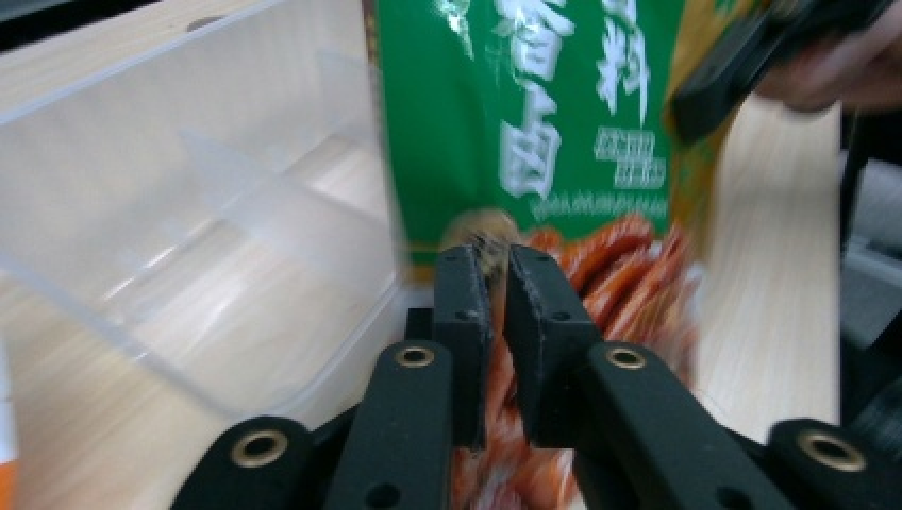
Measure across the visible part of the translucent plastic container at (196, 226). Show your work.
True size ≈ 16.3 cm
Opposite edges: (167, 48), (221, 411)
Apparent size = √((221 - 167)² + (411 - 48)²) = 367 px
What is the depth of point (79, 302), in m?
0.214
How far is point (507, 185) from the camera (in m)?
0.133
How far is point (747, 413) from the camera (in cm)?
21.1
